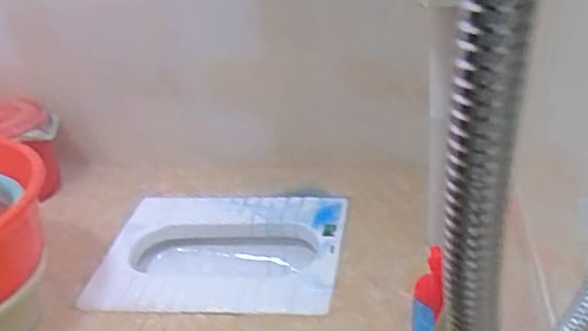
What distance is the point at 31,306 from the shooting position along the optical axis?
110.8cm

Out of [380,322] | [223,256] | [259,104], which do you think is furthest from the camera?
[259,104]

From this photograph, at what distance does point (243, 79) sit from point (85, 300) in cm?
64.0

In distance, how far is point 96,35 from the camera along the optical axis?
1530 millimetres

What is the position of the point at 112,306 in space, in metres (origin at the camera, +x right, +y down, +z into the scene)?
(-0.338, 0.265, 1.157)

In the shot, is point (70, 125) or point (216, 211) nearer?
point (216, 211)

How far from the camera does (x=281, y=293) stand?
3.758 ft

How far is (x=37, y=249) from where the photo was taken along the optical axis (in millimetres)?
1083

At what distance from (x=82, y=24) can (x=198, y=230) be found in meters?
0.562

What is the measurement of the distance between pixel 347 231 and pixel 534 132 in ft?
2.535

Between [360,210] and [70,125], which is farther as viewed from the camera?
[70,125]

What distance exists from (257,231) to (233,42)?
46.0 cm

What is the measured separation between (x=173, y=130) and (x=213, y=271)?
455mm

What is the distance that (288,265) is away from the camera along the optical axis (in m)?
1.292

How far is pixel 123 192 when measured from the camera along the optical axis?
1.444 m

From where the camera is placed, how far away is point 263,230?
1.332 metres

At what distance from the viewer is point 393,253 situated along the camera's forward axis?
1198mm

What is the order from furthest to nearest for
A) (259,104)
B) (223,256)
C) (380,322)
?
1. (259,104)
2. (223,256)
3. (380,322)

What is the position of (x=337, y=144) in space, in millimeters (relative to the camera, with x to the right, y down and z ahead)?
(106, -46, 1475)

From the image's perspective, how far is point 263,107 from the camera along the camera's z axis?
5.055 ft

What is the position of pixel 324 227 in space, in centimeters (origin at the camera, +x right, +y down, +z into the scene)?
(6.4, 13.1, 128.0)

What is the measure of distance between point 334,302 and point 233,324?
7.26 inches

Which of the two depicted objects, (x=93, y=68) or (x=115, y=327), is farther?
(x=93, y=68)
